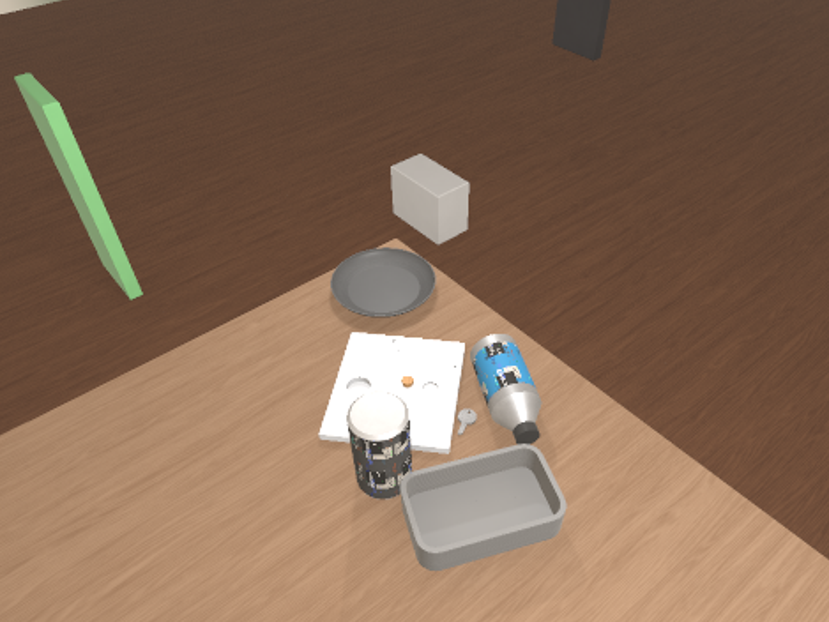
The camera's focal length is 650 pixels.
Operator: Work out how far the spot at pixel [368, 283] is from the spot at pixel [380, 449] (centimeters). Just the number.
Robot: 39.8
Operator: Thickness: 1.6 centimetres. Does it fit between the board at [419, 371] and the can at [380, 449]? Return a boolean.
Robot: false
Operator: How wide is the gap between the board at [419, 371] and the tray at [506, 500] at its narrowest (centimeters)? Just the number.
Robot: 3.8
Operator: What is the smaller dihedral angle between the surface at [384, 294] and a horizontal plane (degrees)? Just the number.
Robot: 0
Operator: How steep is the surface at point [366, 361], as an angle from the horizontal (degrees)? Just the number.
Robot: 0
